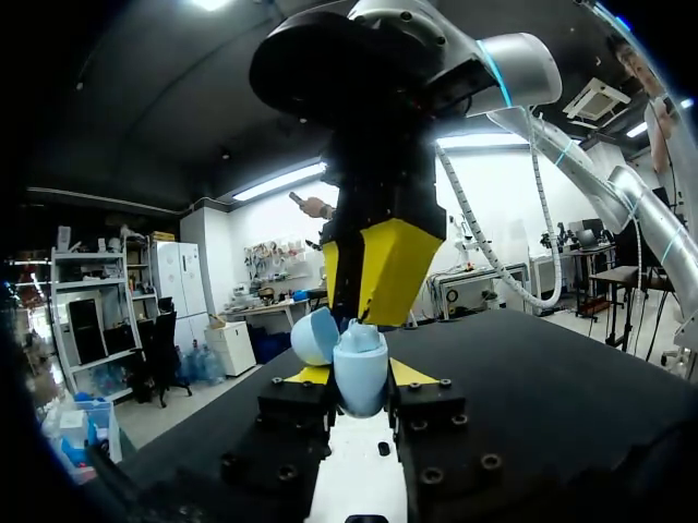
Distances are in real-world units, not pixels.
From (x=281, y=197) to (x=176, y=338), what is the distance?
269.3cm

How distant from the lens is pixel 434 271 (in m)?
2.96

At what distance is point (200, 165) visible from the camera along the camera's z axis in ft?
9.35

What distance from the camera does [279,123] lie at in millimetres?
2652

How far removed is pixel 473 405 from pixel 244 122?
11.966ft

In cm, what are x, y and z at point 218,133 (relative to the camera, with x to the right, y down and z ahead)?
(-213.4, -205.4, 237.6)

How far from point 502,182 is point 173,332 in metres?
4.66

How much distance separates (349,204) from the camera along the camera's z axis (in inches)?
4.40

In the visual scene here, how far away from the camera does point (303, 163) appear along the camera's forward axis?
9.264 ft

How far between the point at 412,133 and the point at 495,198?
11.283 ft

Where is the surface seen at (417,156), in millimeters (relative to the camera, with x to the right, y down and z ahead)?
(22, -51, 88)

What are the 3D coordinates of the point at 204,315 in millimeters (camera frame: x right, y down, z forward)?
(-2432, 624, 2832)

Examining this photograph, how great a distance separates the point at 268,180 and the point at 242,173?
0.72 m

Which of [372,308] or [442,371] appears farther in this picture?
[442,371]

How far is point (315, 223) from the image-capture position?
3307 mm

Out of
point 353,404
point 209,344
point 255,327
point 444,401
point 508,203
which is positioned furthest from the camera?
point 255,327

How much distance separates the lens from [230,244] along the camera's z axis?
356.9 centimetres

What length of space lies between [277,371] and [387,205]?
51.1cm

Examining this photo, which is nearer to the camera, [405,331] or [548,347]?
[548,347]

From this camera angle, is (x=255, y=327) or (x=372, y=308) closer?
(x=372, y=308)

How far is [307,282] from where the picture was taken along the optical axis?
10.804 feet

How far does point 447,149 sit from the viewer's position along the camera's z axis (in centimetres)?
295.5

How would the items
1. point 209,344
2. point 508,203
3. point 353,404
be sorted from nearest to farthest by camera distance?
point 353,404 < point 209,344 < point 508,203
